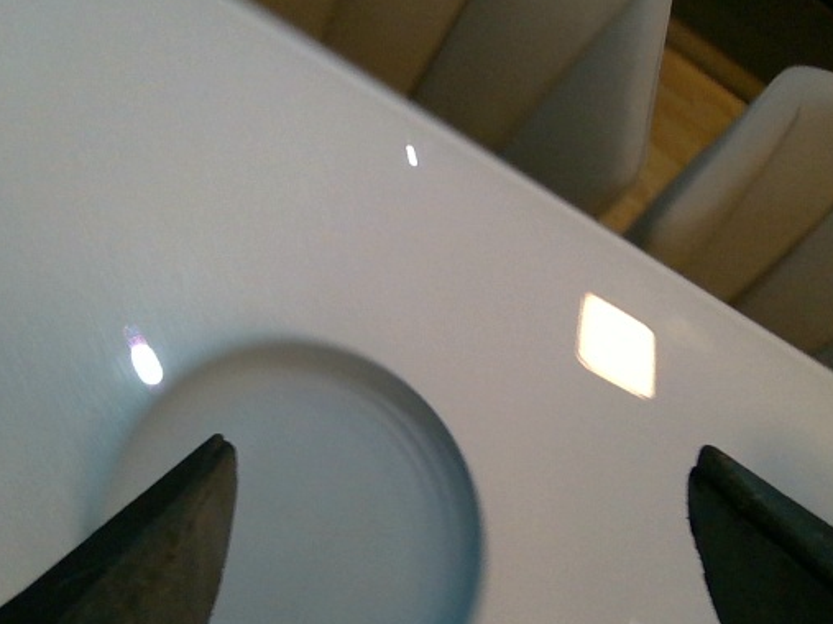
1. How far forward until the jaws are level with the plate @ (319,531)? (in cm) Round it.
16 centimetres
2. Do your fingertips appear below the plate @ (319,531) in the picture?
no
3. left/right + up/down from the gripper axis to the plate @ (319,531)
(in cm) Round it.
left by 5 centimetres; down by 19 centimetres
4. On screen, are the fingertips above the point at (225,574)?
yes
